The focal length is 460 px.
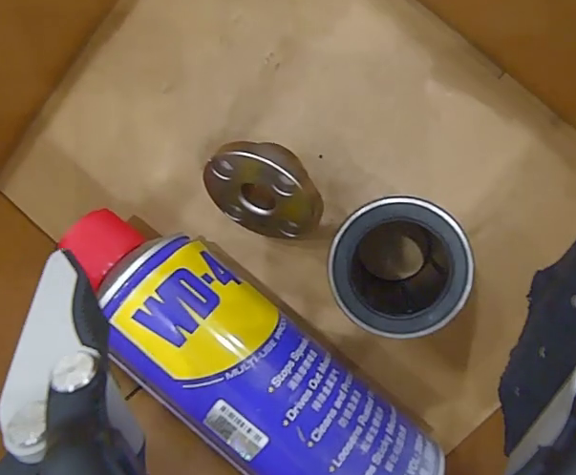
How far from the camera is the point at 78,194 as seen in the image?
0.845 ft

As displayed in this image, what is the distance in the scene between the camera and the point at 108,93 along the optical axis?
24.7 centimetres

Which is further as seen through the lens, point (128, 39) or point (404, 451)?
point (128, 39)

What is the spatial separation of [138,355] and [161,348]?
0.039 feet

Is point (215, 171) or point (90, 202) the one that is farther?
point (90, 202)

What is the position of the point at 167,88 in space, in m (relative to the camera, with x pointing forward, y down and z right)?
(0.241, -0.078, -0.064)

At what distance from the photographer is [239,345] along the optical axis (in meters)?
0.187

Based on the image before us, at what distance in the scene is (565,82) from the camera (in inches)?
6.90

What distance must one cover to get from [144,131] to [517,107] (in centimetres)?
19.0

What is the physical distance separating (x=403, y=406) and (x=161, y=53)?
224 mm

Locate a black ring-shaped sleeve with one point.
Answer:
[399, 262]

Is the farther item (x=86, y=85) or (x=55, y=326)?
(x=86, y=85)

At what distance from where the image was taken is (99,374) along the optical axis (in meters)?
0.089

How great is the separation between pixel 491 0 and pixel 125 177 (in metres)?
0.196

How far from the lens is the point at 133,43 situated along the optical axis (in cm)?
24.1

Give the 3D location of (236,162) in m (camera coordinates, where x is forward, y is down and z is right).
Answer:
(0.198, -0.032, -0.023)

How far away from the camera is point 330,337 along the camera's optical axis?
23.8 cm

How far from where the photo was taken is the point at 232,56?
233 millimetres

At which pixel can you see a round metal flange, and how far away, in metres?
(265,189), 0.206 metres
